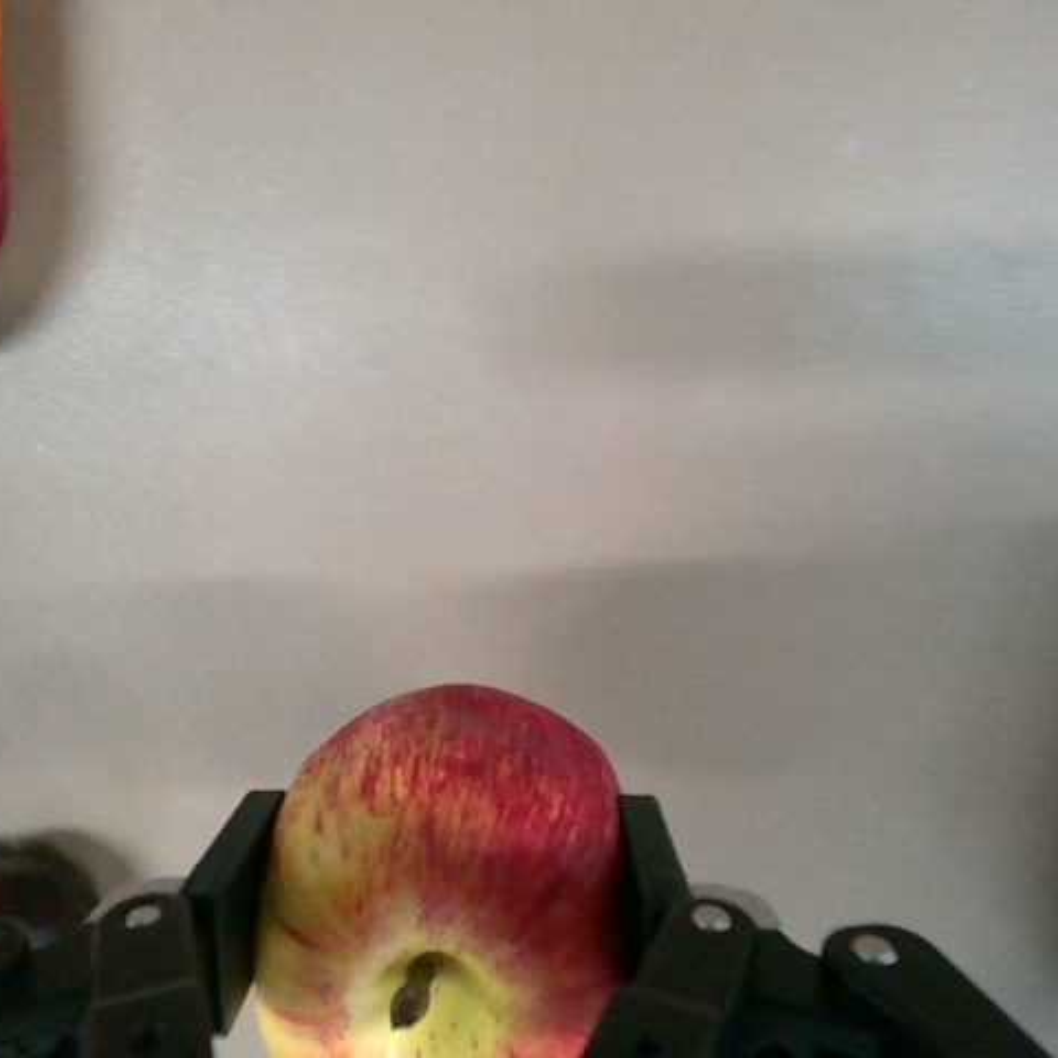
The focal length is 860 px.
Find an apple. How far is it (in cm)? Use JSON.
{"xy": [439, 920], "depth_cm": 11.9}
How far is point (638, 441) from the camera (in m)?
0.252
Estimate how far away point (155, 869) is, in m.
0.291
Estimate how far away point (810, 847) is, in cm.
28.4
